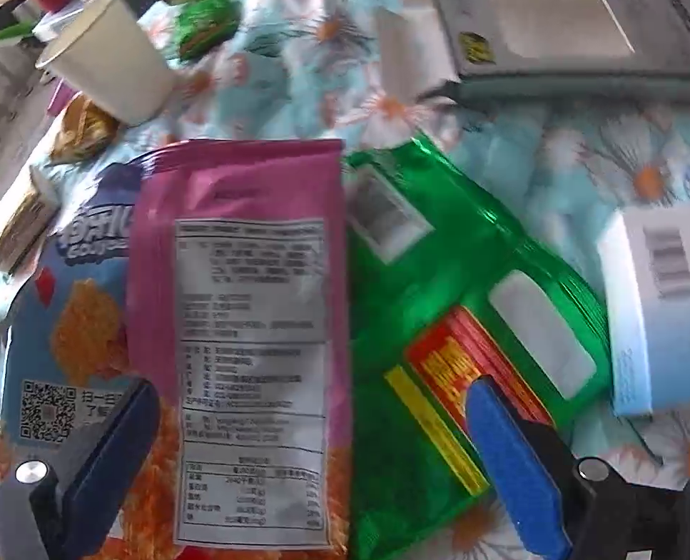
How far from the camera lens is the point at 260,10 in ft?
0.86

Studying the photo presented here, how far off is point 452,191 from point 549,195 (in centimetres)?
4.8

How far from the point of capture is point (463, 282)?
16.1 centimetres

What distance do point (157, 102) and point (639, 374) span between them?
1.018 ft

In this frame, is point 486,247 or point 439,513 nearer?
point 439,513

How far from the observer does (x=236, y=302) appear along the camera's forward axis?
0.16 m

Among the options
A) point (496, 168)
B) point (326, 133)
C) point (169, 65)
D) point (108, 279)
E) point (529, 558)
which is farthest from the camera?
point (169, 65)

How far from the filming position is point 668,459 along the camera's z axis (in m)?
0.13

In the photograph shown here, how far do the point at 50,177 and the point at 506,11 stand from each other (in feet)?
1.14

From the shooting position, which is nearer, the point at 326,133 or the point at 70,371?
the point at 70,371

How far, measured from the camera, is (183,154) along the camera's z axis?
180 mm

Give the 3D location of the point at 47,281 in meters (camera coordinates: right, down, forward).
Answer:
(-0.129, 0.001, 0.160)

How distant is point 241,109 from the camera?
0.24 m

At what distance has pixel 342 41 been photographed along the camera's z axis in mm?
235

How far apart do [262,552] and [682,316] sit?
0.17 metres

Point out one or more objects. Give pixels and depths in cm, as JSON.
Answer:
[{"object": "blue snack bag", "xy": [63, 343], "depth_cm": 15.4}, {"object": "pink snack wrapper", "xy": [241, 357], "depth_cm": 15.6}, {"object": "green wrapper", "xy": [441, 329], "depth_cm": 15.9}, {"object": "paper cup", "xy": [113, 58], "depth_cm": 21.9}]

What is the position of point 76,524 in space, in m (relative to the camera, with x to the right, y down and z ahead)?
(-0.046, 0.044, 0.058)

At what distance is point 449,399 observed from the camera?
152mm
